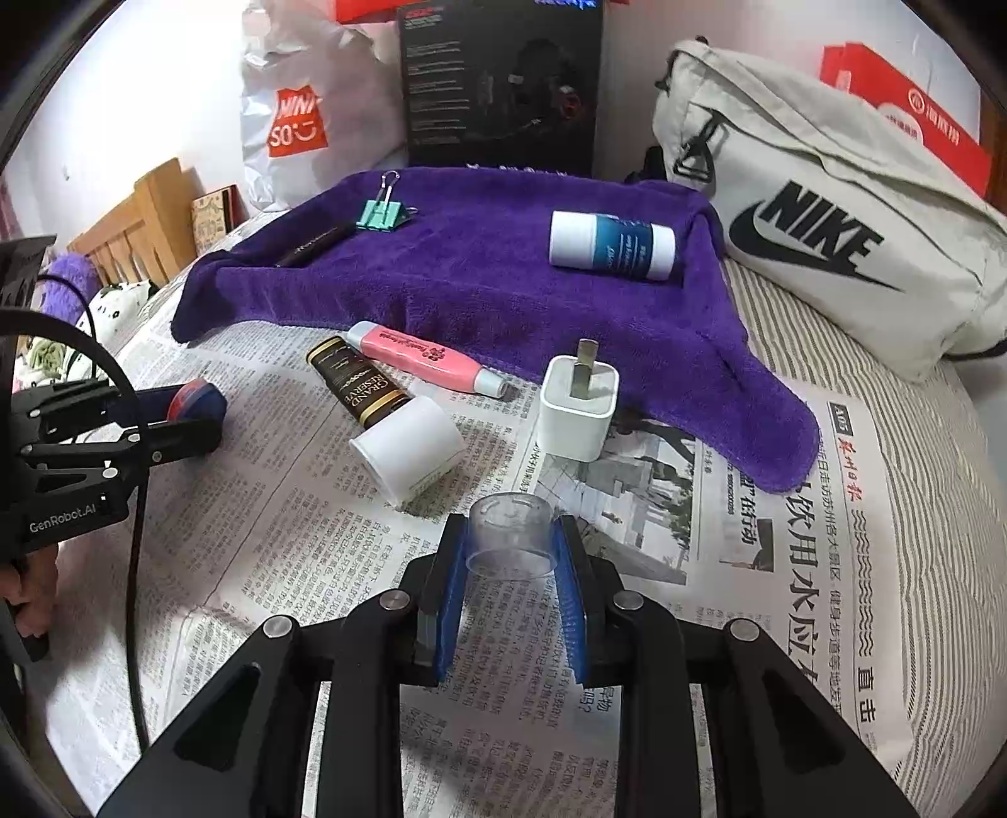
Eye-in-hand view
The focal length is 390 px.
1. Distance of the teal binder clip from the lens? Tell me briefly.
Around 27.0 centimetres.
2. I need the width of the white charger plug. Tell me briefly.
I'd estimate 2.6 centimetres.
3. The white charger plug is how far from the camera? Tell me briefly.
It's about 13.0 centimetres away.
